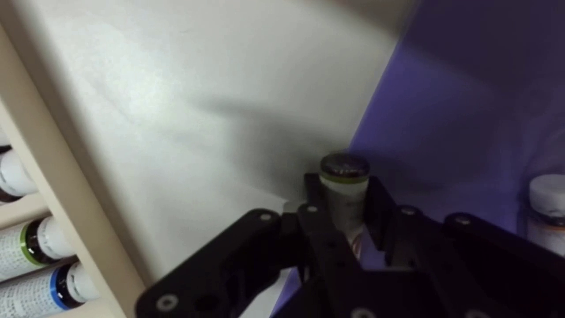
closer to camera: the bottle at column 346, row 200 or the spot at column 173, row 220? bottle at column 346, row 200
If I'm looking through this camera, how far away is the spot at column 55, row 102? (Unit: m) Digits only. 0.154
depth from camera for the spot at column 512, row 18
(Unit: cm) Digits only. 15.2
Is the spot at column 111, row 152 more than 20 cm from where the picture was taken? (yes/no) no
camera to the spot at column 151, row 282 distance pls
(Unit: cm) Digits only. 19.5
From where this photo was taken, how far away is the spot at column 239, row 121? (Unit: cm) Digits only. 16.3
